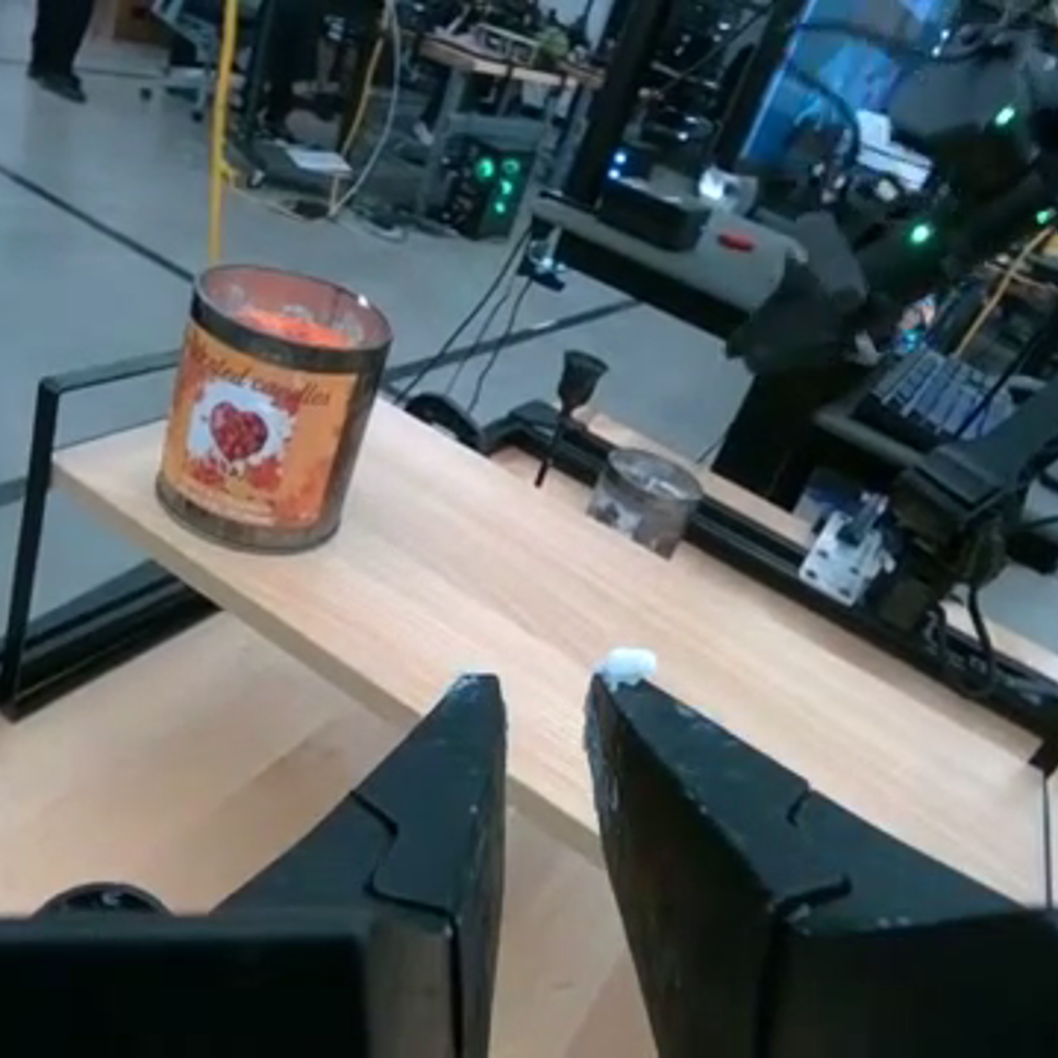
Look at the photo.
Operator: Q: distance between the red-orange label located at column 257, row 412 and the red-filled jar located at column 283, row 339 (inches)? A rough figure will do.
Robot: 1 in
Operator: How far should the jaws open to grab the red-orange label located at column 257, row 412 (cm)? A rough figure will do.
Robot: 6 cm
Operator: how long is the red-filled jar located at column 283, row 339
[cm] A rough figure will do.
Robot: 11 cm
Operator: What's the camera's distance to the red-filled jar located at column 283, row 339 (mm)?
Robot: 327 mm
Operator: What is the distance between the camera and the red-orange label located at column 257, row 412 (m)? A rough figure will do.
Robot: 0.34 m
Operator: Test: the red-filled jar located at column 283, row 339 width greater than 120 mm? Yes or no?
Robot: no
